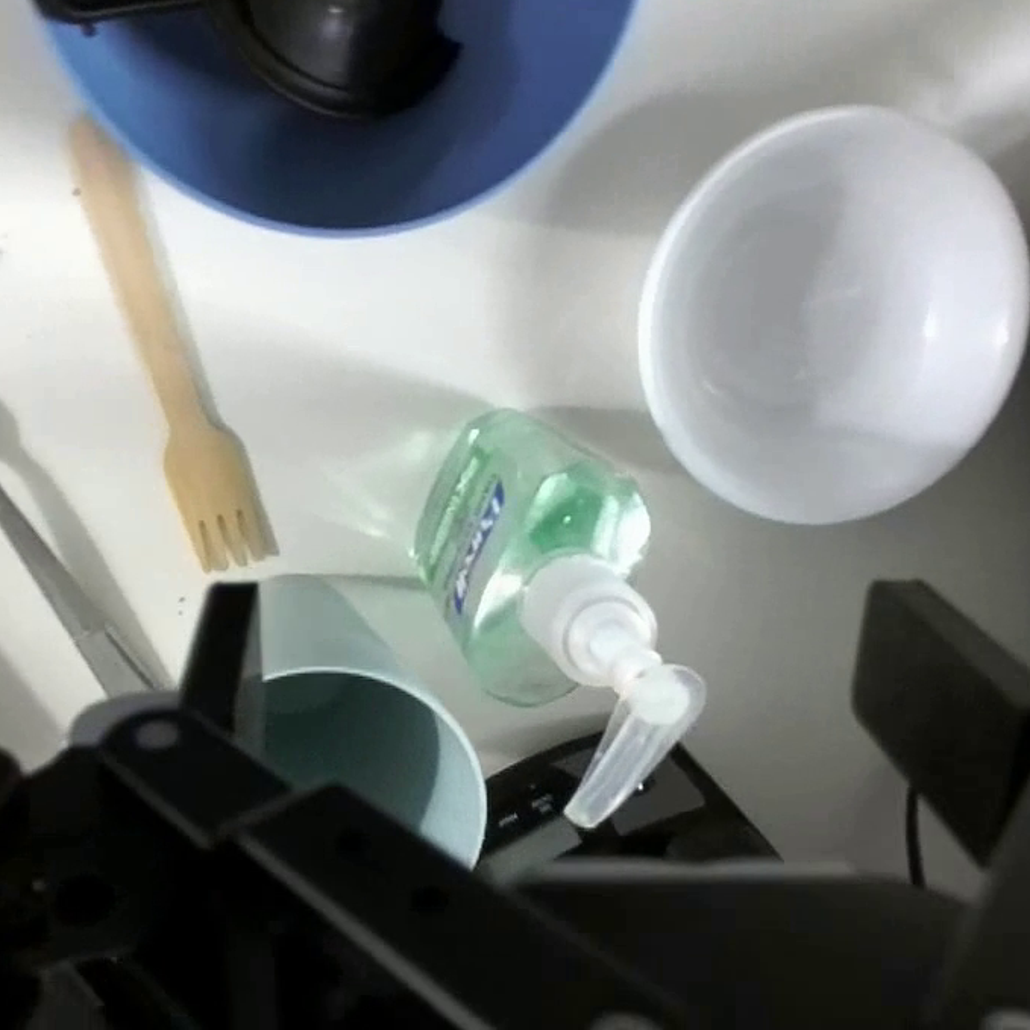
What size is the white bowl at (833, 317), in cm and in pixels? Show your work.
Physical size ≈ 13.7 cm
Edges: (727, 501), (940, 133)
Apparent size = √((940 − 727)² + (501 − 133)²) = 425 px
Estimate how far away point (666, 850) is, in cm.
39.6
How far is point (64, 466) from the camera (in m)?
0.384
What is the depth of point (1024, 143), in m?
0.399
